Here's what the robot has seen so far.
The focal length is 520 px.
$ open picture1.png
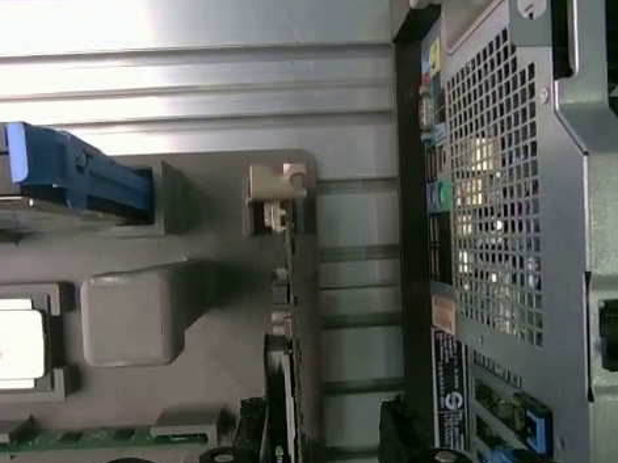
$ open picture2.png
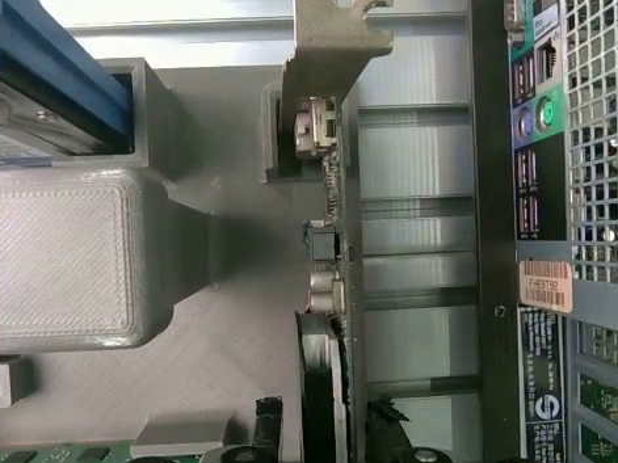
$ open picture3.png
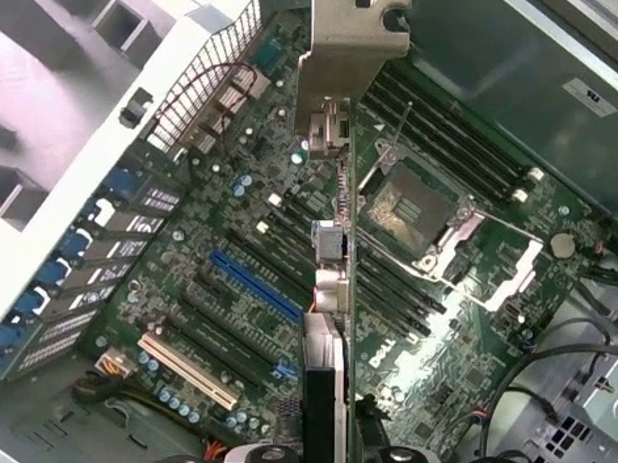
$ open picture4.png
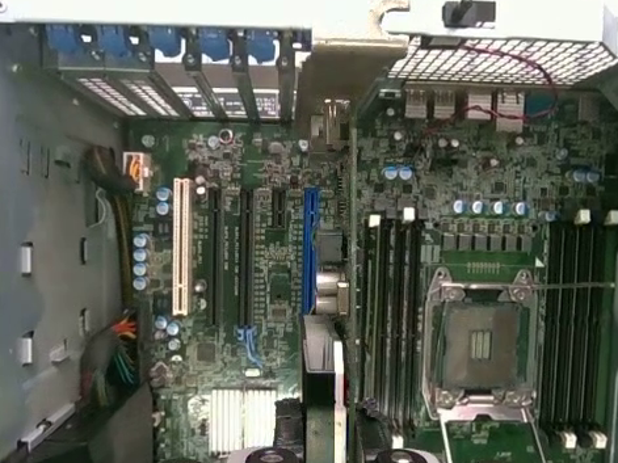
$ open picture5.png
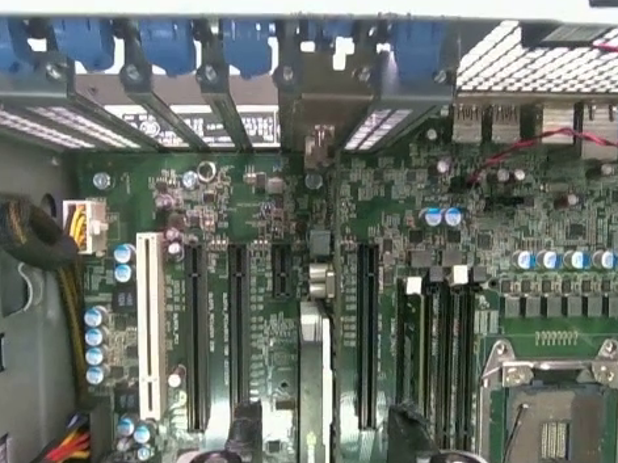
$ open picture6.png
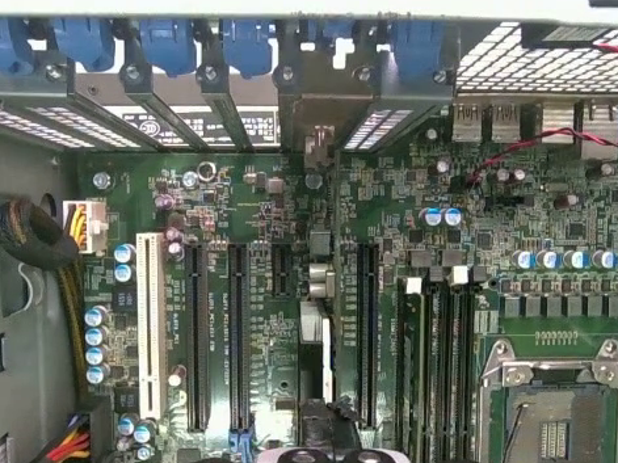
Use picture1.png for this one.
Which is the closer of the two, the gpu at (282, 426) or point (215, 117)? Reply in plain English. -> Of the gpu at (282, 426) and point (215, 117), the lower depth value goes to the gpu at (282, 426).
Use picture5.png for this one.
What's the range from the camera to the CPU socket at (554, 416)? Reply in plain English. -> Along the camera's viewing axis, the CPU socket at (554, 416) is 10.0 inches out.
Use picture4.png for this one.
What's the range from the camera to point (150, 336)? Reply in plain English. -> Relative to the camera, point (150, 336) sits at a depth of 12.9 inches.
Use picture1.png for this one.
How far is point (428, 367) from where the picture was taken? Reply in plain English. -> Point (428, 367) lies at roughly 11.4 inches from the camera.
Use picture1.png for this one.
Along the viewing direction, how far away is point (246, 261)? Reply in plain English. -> The camera depth at point (246, 261) is 11.7 inches.
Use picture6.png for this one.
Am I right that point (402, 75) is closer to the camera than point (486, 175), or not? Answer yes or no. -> yes
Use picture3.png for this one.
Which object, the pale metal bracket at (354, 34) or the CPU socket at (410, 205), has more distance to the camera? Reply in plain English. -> Of the pale metal bracket at (354, 34) and the CPU socket at (410, 205), the one farther from the camera is the CPU socket.
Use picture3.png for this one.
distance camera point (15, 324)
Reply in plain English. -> Along the camera's viewing axis, point (15, 324) is 10.8 inches out.
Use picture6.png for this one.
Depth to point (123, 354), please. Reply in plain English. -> Point (123, 354) appears at a camera distance of 9.6 inches.
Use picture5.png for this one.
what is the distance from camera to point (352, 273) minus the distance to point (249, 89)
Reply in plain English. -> Relative to the camera, point (352, 273) is deeper than point (249, 89) by 4.1 inches.
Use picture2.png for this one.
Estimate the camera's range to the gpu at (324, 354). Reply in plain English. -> Looking through the camera, the gpu at (324, 354) is about 5.5 inches away.
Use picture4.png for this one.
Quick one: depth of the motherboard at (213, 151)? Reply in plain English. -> Seen from the camera, the motherboard at (213, 151) lies at a depth of 13.2 inches.
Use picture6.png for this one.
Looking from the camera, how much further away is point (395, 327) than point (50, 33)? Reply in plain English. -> Subtracting the depth of point (50, 33) from that of point (395, 327) gives 4.7 inches.
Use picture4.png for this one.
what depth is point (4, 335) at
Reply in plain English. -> The distance between the lens and point (4, 335) is 7.7 inches.
